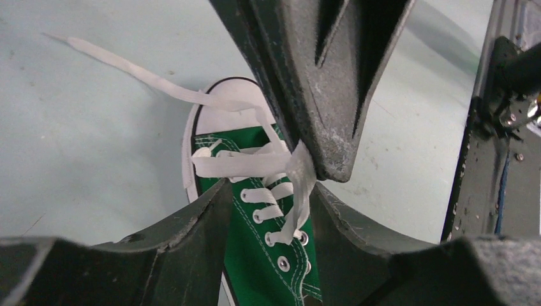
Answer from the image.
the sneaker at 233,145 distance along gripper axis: 2.0 in
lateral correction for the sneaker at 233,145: Left
